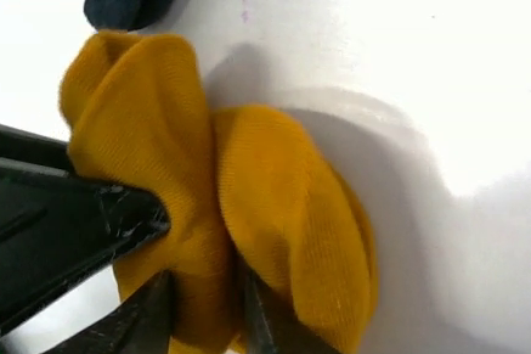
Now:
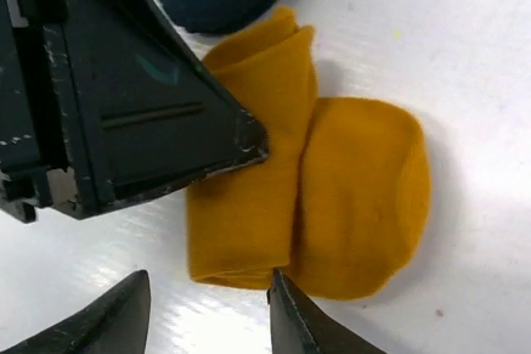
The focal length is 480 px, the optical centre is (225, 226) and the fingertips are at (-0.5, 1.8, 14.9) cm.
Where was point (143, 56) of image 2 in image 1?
out of view
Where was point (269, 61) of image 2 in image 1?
[106, 104]
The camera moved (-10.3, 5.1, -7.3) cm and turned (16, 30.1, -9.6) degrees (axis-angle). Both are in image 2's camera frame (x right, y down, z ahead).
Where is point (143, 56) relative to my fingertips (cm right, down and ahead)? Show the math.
Match in image 1: out of view, so can't triangulate
Depth by eye ≈ 14.5 cm
Right of the camera = (x − centre x) × depth ÷ focal length = (143 − 225) × 14.5 ÷ 480 = -2.5 cm
Down from the camera = (y − centre y) × depth ÷ focal length = (56 − 226) × 14.5 ÷ 480 = -5.1 cm
From the fingertips = (right, down, depth) − fingertips = (-2.5, -5.1, 14.5) − (-0.5, 1.8, 14.9) = (-2.0, -6.9, -0.4) cm
If I closed now, would that point be between the fingertips? no
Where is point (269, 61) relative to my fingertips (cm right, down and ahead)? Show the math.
Match in image 1: (106, 104)
Lens distortion: small
With the camera's turn undone = (106, 104) rotated by (-16, -30.1, 9.6) degrees = (-203, 178)
Shift in x = -203 − 269 = -472 px
Pixels from centre = -203 − 225 = -428 px
Depth = (focal length × move right − pixels from centre × move ahead) ÷ shift = (480 × (-10.3) − (-428) × (-7.3)) ÷ (-472) = (-4944 − 3124.4) ÷ (-472) = -8068.4 ÷ (-472) = 17.1 cm
Right of the camera = (x − centre x) × depth ÷ focal length = (269 − 225) × 17.1 ÷ 480 = 1.6 cm
Down from the camera = (y − centre y) × depth ÷ focal length = (61 − 226) × 17.1 ÷ 480 = -5.9 cm
From the fingertips = (right, down, depth) − fingertips = (1.6, -5.9, 17.1) − (-0.5, 1.8, 14.9) = (2.1, -7.7, 2.2) cm
If I closed now, would that point be between the fingertips? no
